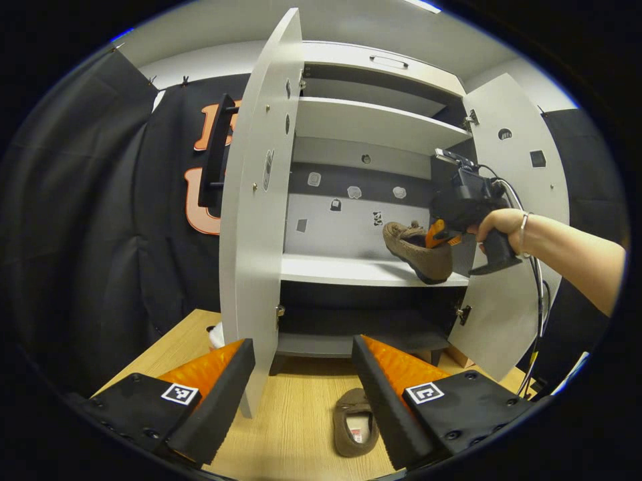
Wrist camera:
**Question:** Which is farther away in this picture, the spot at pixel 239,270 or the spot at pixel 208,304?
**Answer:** spot at pixel 208,304

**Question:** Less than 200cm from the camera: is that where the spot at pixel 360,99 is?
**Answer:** yes

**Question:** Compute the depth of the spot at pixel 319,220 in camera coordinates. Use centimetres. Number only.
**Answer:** 76.5

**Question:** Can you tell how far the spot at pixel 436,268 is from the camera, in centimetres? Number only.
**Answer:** 40.5

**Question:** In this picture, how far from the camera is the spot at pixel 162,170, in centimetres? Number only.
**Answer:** 77.6

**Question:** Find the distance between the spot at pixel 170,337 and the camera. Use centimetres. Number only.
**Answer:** 50.7

